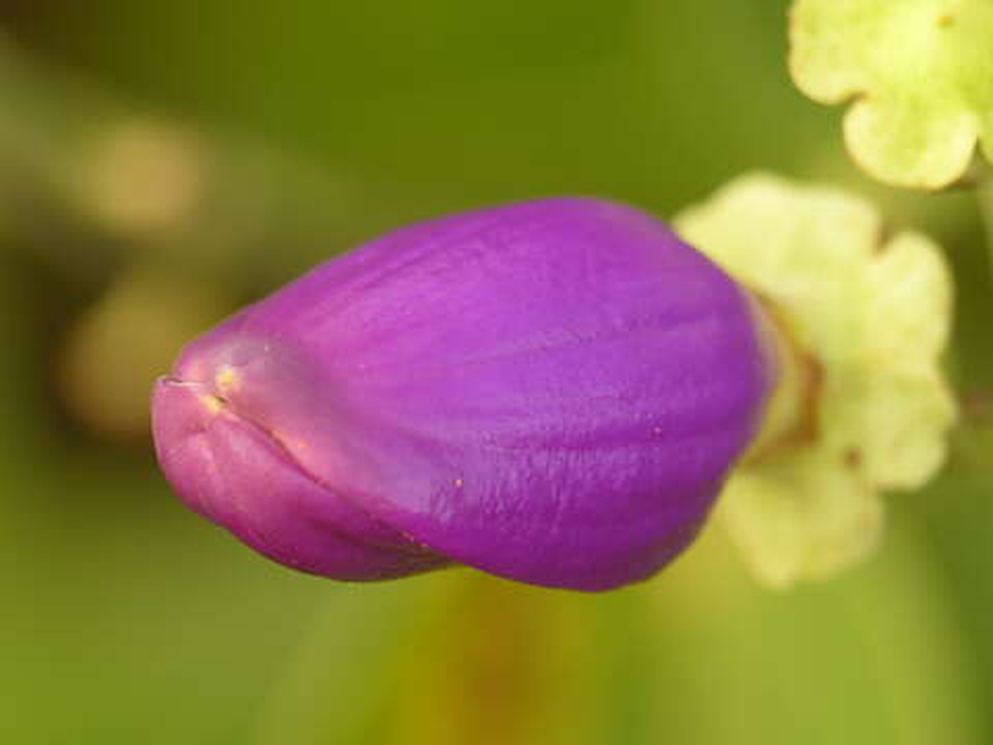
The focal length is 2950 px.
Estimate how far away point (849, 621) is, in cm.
9.8
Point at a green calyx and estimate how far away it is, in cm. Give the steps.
Pixel: (853, 361)
Edge pixels: (820, 187), (840, 568)
Apparent size = √((840 − 820)² + (568 − 187)²) = 382 px
Real size ≈ 1.0 cm
Depth = focal length × real size / apparent size = 2950 × 1.0 / 382 = 7.7 cm
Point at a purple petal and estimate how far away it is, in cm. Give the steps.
Pixel: (476, 398)
Edge pixels: (160, 441), (768, 361)
Apparent size = √((768 − 160)² + (441 − 361)²) = 613 px
Real size ≈ 1.4 cm
Depth = focal length × real size / apparent size = 2950 × 1.4 / 613 = 6.7 cm
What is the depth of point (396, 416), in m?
0.066
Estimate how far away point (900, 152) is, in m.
0.074
